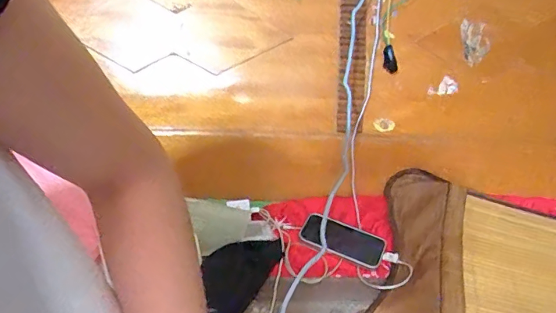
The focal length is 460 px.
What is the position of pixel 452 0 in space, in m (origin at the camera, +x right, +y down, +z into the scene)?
(0.361, -0.322, 0.945)

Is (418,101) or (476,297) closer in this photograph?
(476,297)

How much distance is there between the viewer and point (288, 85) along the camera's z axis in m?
0.89

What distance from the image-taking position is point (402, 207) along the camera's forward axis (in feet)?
2.76

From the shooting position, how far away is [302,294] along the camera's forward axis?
28.34 inches

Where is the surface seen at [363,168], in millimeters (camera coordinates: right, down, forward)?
(166, 23, 892)

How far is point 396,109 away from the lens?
0.91m

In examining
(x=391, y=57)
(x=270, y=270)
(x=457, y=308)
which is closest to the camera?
(x=457, y=308)

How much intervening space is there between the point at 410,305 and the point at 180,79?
0.57 m

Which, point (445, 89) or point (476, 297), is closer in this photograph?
point (476, 297)

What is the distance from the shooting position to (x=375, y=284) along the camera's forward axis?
2.449ft

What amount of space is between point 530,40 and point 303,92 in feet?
1.58

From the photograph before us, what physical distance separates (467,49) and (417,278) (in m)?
0.43

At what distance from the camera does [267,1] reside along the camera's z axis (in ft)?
2.90

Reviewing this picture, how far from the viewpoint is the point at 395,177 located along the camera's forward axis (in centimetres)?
87.8

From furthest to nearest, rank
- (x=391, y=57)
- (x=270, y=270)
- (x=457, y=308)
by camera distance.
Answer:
(x=391, y=57)
(x=270, y=270)
(x=457, y=308)

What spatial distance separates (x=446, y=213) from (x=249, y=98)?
424mm

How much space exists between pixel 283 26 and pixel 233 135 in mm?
228

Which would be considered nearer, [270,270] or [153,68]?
[270,270]

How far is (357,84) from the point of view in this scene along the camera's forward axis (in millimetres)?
868

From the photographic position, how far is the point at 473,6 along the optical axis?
914mm

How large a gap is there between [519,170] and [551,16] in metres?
0.30

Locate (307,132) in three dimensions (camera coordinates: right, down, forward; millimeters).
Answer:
(58, -47, 887)
